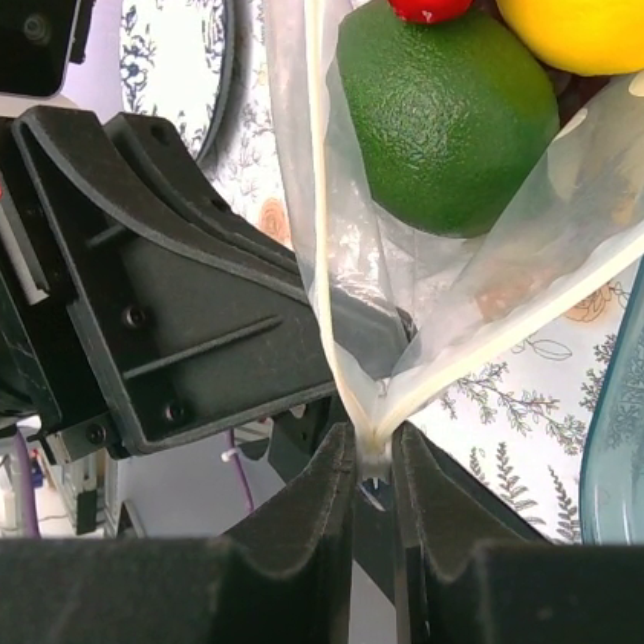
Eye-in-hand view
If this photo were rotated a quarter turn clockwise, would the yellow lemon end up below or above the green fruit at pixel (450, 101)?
Below.
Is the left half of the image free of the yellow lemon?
Yes.
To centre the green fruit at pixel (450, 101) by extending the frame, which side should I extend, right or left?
Right.
